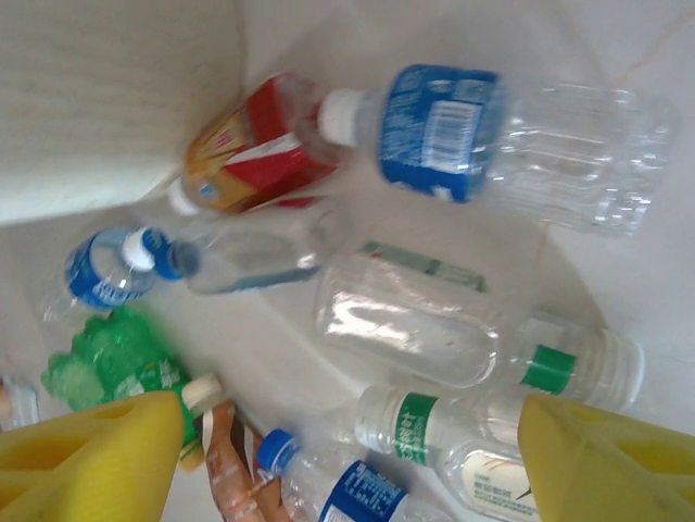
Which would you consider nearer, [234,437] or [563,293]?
[563,293]

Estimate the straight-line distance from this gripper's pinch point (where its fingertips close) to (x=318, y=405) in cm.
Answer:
25.6

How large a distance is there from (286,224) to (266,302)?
0.349 feet

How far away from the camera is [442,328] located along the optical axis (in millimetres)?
209

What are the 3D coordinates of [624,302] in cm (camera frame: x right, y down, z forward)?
(14.7, 2.2, 22.3)

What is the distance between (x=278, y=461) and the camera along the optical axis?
0.322m

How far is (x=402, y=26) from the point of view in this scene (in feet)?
0.821

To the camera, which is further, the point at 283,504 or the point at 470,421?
the point at 283,504

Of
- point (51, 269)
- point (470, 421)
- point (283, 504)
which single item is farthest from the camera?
point (51, 269)

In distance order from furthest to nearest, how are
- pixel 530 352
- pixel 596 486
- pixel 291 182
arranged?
1. pixel 291 182
2. pixel 530 352
3. pixel 596 486

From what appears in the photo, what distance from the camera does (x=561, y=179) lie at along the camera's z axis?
0.576 ft

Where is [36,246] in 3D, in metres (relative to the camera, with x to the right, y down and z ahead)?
(-0.361, -0.017, 0.493)

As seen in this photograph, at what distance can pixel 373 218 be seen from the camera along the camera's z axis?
28.3 cm

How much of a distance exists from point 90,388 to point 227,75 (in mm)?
311

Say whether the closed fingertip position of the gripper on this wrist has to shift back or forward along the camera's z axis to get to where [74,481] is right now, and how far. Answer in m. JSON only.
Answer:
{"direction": "back", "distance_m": 0.034}

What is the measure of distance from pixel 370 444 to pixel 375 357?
7.1 cm

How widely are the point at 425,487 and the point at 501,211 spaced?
0.665 feet

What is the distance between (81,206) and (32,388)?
0.422m

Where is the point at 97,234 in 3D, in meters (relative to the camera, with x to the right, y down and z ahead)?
(-0.206, -0.022, 0.352)

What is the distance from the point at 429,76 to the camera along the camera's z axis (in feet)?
0.644

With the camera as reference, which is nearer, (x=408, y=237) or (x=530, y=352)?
(x=530, y=352)

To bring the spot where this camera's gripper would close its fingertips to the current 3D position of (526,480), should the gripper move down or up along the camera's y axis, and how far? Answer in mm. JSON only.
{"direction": "down", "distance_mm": 72}

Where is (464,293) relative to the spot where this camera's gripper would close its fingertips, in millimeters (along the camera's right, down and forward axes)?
(57, -18, 115)

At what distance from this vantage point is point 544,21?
21.6 centimetres

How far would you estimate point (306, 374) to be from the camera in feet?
1.100

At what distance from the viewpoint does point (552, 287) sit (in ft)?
0.783

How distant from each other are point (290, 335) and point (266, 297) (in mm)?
36
